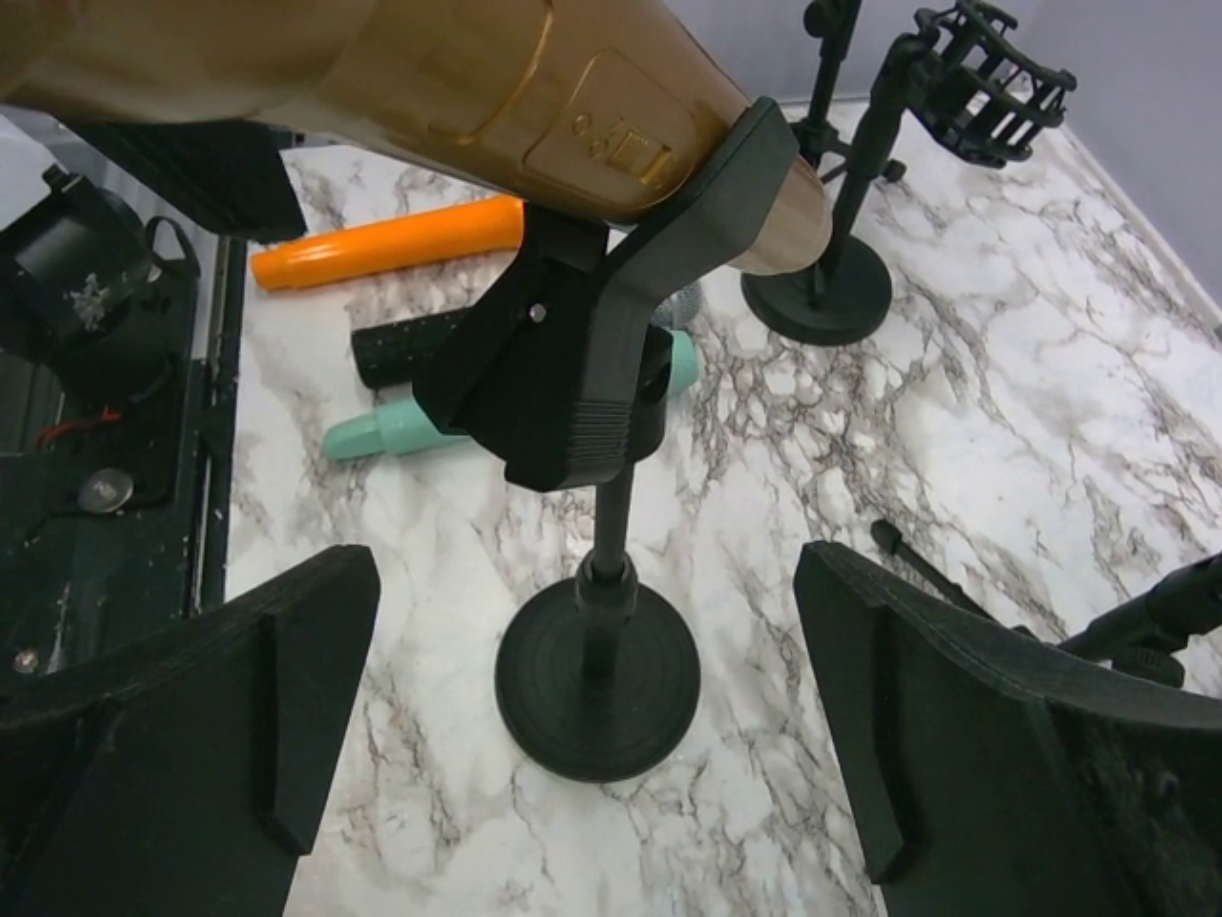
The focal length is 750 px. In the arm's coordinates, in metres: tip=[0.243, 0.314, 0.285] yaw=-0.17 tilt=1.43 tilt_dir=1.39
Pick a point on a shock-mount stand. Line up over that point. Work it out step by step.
Shock-mount stand: at (978, 94)
Spot straight below the gripper: (565, 781)
Error right in the image: about 0.215 m
Error up in the image: about 0.325 m
Image right, in the arm's axes = (cos(yaw), sin(yaw)) = (cos(-0.17), sin(-0.17)) = (0.986, -0.169)
Image up, in the arm's axes = (-sin(yaw), cos(yaw)) = (0.169, 0.986)
Move = error right * image right + error up * image up = 0.215 * (0.986, -0.169) + 0.325 * (0.169, 0.986) = (0.267, 0.284) m
New position = tip + move = (0.243, 0.314) + (0.267, 0.284) = (0.510, 0.598) m
Length of the move = sqrt(0.267^2 + 0.284^2) = 0.390 m
Lined up to begin with (within 0.02 m)? 0.390 >= 0.02, so no
